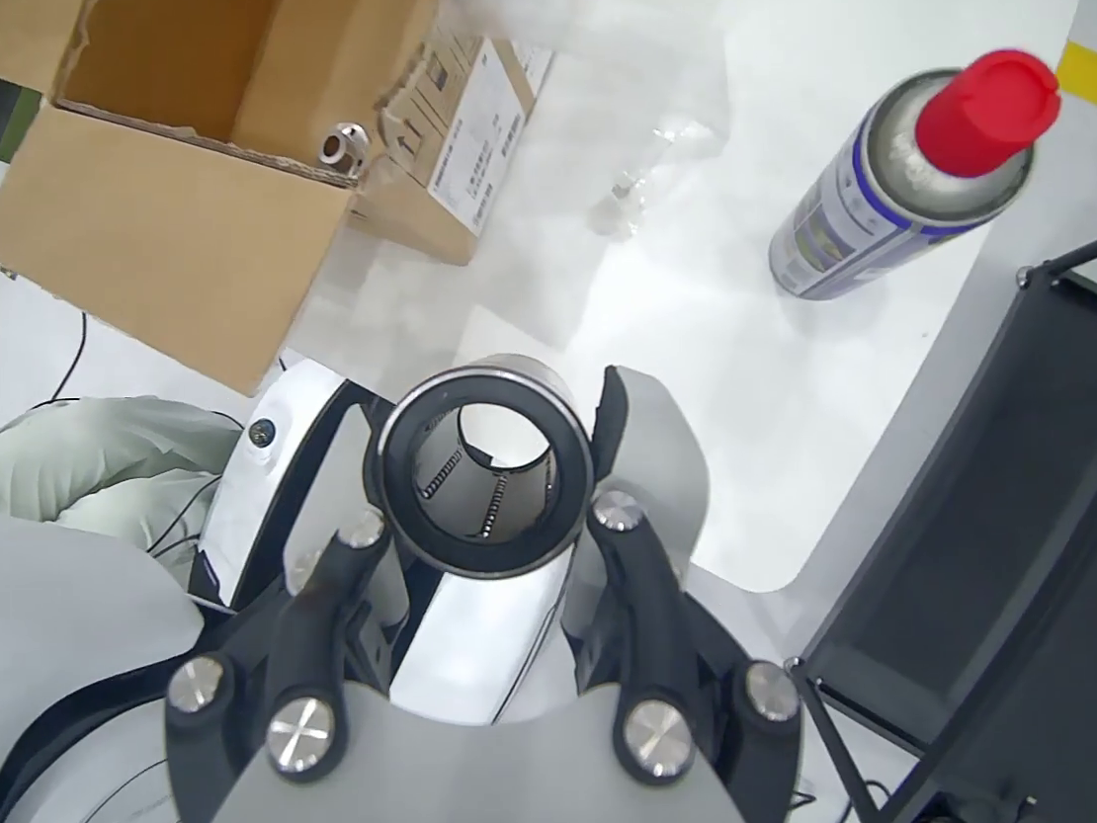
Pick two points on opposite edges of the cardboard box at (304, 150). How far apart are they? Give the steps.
True size ≈ 36.5 cm
Edge pixels: (20, 150), (513, 150)
Size in the image = 513 - 20 = 493 px
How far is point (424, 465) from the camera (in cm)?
11.1
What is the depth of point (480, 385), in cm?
10.1
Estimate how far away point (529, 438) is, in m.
0.390
